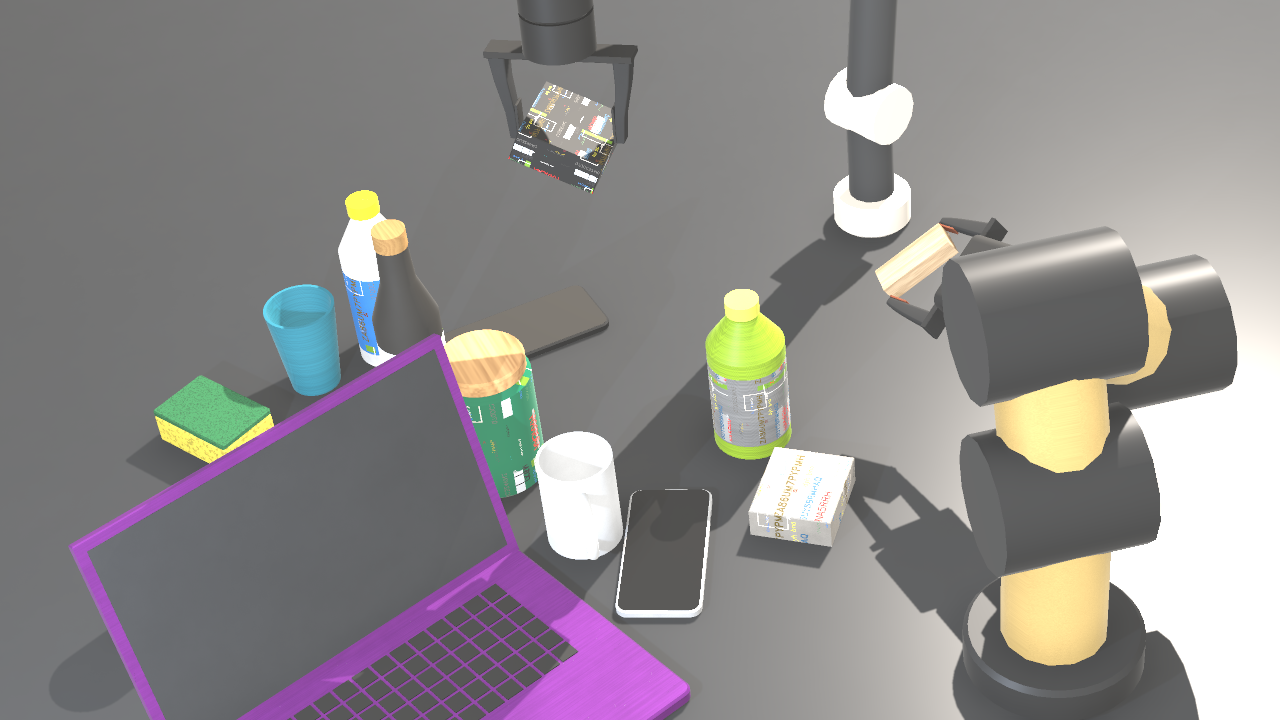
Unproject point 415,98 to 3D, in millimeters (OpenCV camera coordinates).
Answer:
(-253, -295, 2511)

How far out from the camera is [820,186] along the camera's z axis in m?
2.303

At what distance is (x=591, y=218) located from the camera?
2.298 metres

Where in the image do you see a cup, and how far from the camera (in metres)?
(306, 337), 2.064 metres

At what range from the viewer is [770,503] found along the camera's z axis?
6.237ft

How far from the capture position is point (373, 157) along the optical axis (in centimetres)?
242.6

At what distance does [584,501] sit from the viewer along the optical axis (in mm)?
1852

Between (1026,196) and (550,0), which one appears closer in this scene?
(550,0)

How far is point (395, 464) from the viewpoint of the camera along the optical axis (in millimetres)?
1823

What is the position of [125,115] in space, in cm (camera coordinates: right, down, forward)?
(-58.7, -27.9, 254.3)

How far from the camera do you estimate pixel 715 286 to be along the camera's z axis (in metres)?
2.189

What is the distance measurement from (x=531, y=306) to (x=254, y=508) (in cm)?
50.0

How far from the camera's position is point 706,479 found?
6.477 feet

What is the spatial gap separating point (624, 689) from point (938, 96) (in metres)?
0.904

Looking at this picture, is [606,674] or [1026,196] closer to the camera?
[606,674]

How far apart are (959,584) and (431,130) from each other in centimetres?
90.1

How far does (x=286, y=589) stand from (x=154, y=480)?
317 millimetres

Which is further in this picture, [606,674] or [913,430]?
[913,430]

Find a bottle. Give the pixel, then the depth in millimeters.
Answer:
(748, 380), 1931 millimeters
